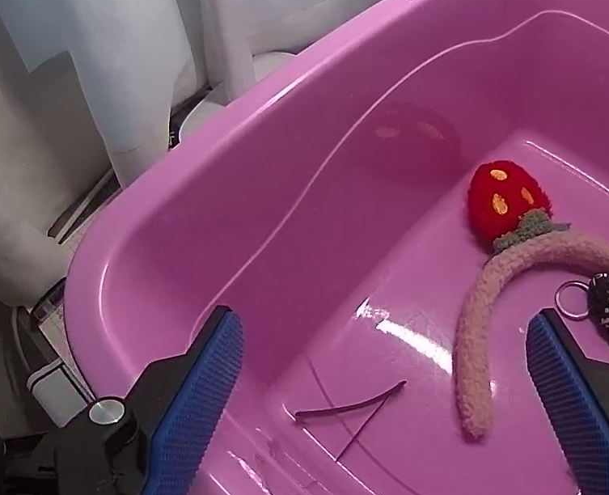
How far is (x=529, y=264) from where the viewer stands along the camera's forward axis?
1.021 ft

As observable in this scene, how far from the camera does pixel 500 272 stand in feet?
0.972

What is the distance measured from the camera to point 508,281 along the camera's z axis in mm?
303

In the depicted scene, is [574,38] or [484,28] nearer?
[484,28]

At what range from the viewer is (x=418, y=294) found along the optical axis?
0.323m

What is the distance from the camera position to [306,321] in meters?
0.287

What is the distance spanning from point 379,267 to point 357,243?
1.96 inches

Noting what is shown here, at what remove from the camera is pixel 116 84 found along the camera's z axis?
268 millimetres

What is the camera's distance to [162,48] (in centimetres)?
29.1

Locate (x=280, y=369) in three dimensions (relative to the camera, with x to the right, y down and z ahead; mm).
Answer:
(-16, 73, 294)

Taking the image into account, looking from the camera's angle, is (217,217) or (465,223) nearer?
(217,217)

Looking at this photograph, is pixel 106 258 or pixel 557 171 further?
pixel 557 171

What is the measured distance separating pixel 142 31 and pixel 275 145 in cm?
14.5

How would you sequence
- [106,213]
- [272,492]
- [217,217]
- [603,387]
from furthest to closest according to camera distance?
[217,217], [106,213], [272,492], [603,387]

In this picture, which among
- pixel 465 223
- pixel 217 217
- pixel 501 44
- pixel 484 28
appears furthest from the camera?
pixel 465 223

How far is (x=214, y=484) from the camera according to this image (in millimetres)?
110

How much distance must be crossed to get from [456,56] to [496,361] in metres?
0.190

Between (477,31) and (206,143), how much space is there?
0.171 meters

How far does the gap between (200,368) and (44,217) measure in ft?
1.093

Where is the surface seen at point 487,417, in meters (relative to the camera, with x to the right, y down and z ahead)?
(0.104, 0.104, 0.269)

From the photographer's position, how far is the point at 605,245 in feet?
0.954

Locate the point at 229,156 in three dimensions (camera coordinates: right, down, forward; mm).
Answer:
(-26, -30, 166)
